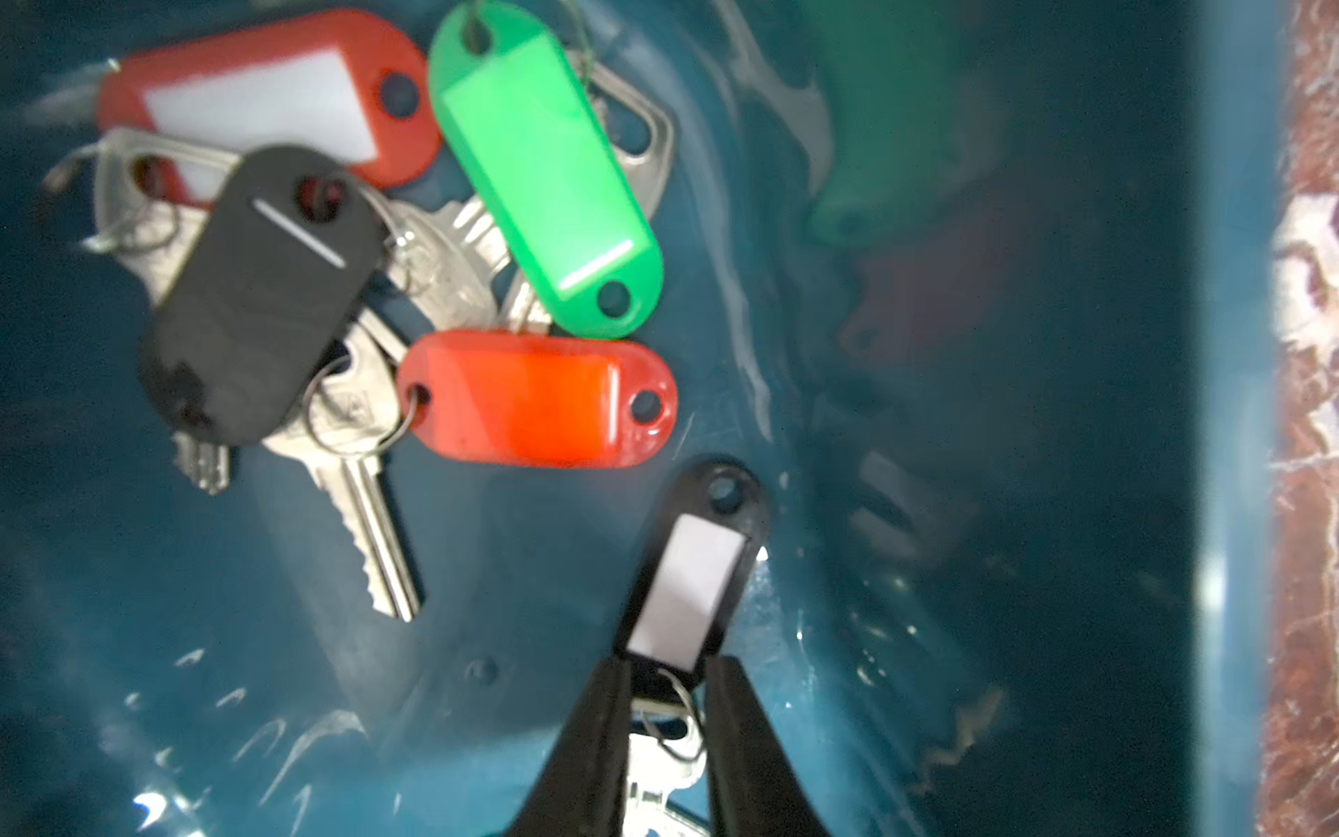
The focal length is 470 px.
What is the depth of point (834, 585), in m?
0.091
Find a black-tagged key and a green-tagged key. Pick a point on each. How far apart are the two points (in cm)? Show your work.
Black-tagged key: pixel (253, 312), depth: about 7.5 cm
Green-tagged key: pixel (513, 111), depth: about 7.1 cm
Gap in the image plane: about 5.1 cm
Depth gap = 7.5 - 7.1 = 0.4 cm
Straight-line distance = sqrt(gap in the image plane^2 + depth gap^2) = sqrt(5.1^2 + 0.4^2) = 5.1 cm
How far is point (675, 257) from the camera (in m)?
0.083
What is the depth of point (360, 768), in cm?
9.7
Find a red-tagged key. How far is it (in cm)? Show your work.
Location: (546, 402)
Opposite edges: (398, 390), (676, 411)
Size in the image = sqrt((676 - 398)^2 + (411 - 390)^2) = 279 px
Real size: about 4.9 cm
Depth = focal length * real size / size in the image = 470 * 4.9 / 279 = 8.3 cm
